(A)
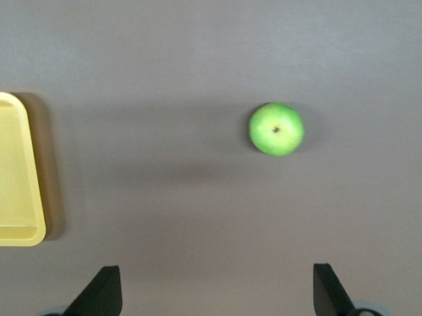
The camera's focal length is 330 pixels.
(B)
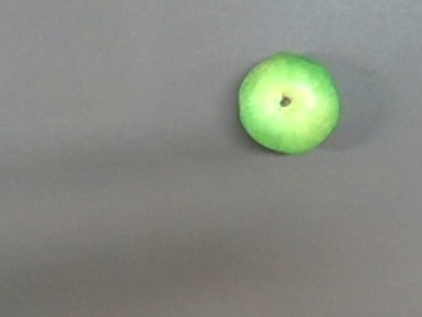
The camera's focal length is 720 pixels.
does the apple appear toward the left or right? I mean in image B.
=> Right
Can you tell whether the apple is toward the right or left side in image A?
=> Right
